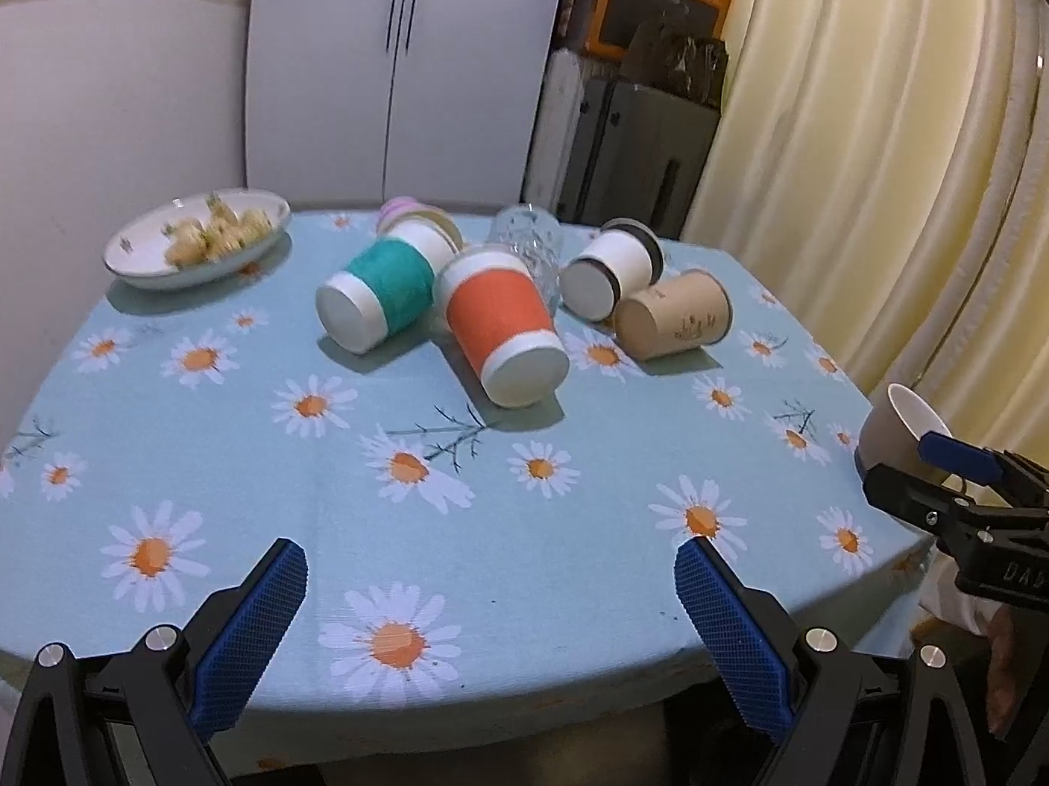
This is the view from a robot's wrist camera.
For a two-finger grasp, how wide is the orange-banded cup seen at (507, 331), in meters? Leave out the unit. 0.059
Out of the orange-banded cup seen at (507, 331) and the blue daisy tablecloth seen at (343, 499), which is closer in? blue daisy tablecloth
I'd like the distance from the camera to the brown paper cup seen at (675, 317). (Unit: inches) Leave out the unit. 12.9
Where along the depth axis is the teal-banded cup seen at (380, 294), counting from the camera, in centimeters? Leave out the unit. 28.1
